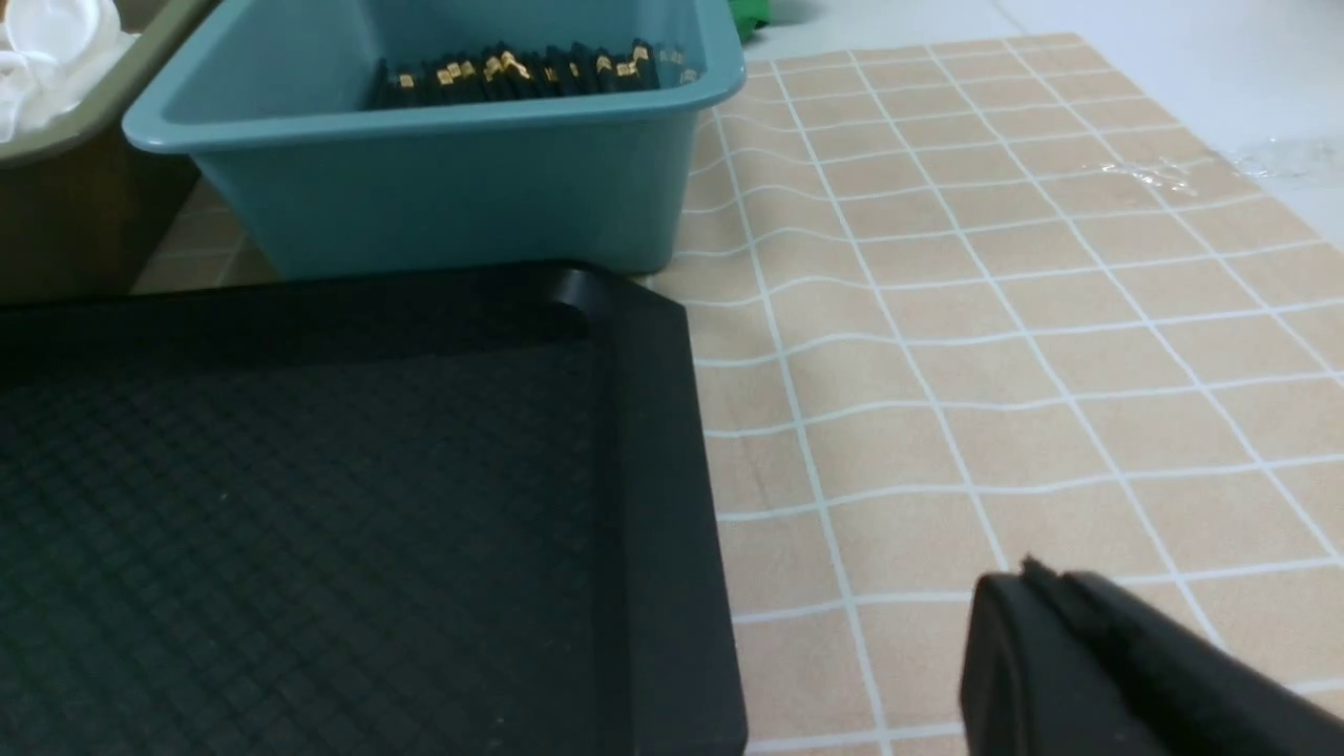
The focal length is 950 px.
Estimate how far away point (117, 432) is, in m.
0.347
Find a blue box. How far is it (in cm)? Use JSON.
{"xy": [533, 180], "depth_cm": 36.5}
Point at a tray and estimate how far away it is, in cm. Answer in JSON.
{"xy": [361, 537], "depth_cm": 30.4}
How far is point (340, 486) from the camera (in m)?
0.322
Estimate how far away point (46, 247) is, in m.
0.371
